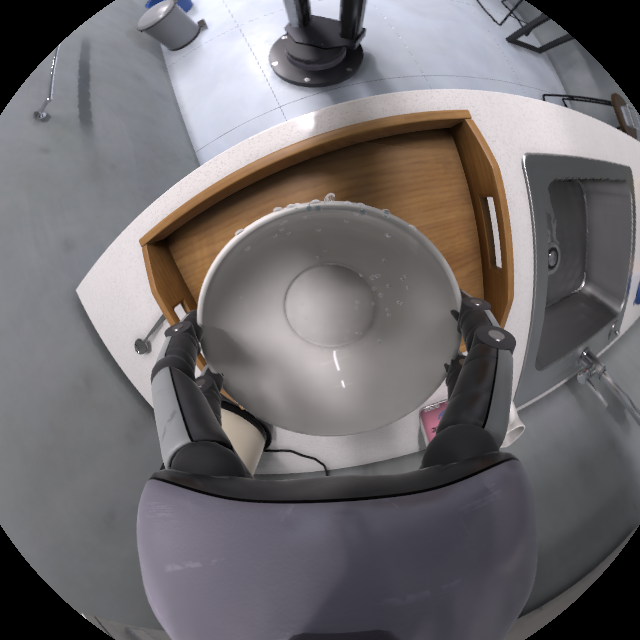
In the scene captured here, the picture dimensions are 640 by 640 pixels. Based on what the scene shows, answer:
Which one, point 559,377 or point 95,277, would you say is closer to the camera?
point 95,277

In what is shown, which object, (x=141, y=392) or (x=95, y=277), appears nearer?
(x=95, y=277)

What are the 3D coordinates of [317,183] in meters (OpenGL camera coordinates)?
(-0.002, 0.136, -0.201)

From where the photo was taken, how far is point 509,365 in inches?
2.09

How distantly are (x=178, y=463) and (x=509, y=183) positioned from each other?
367 mm

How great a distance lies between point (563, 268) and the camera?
0.365 metres

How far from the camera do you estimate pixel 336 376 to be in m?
0.180

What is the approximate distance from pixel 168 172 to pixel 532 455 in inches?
57.11

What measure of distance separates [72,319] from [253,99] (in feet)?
4.023

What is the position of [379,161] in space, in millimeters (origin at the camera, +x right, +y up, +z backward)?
(60, 159, -186)

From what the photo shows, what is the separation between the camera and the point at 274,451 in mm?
425

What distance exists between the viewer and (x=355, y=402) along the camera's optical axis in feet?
0.545

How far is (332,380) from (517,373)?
39.9 centimetres

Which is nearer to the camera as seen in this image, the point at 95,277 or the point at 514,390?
the point at 95,277

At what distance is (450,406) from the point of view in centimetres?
5.0

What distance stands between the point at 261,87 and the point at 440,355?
1390mm

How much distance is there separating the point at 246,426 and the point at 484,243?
42.0cm

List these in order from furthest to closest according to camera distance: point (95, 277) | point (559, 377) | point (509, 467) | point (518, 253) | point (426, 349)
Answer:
point (559, 377)
point (95, 277)
point (518, 253)
point (426, 349)
point (509, 467)

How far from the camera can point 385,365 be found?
0.167 metres

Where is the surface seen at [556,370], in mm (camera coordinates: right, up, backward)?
(540, -115, -312)

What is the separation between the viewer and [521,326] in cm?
27.1

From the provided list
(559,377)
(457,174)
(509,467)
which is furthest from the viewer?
(559,377)

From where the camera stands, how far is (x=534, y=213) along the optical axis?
0.188m
